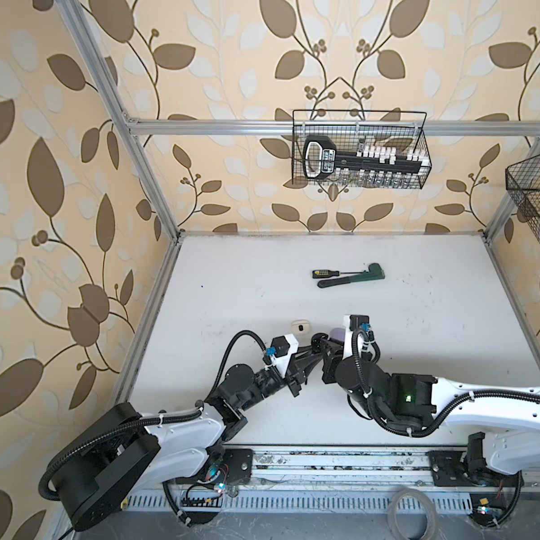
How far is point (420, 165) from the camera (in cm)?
84.7
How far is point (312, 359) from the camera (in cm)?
72.4
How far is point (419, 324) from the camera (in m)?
0.993
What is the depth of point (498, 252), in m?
1.227
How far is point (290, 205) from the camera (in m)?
1.173
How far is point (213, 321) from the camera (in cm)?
100.0
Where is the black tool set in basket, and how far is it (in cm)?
(375, 163), 83.8 cm
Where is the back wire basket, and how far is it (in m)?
(383, 157), 0.826 m
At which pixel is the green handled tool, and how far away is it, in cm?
(375, 272), 110.4 cm
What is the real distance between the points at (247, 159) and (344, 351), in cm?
68.0
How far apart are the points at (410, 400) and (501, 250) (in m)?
0.918
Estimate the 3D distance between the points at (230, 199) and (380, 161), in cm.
55.4
